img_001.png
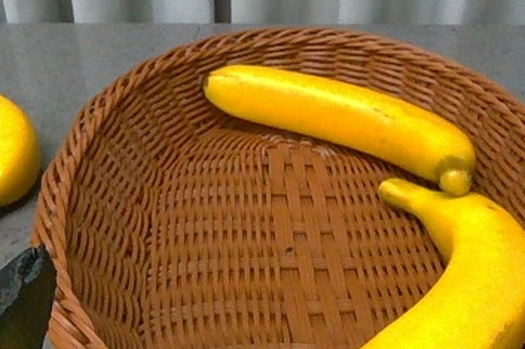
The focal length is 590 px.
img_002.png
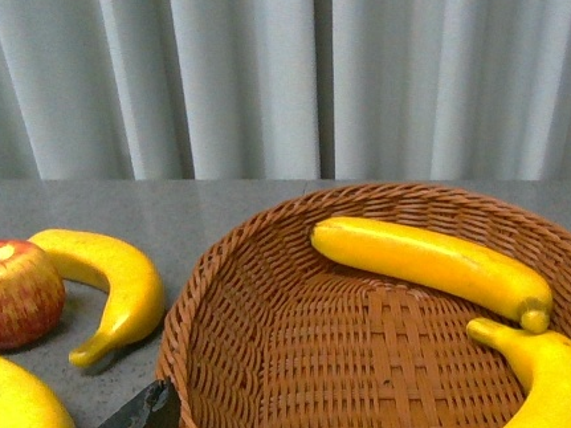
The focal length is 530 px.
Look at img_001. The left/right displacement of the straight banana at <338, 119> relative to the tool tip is 62 millimeters to the right.
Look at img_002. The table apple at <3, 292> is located 326 millimeters from the end effector's fingertips.
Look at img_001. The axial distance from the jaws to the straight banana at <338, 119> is 254 millimeters.
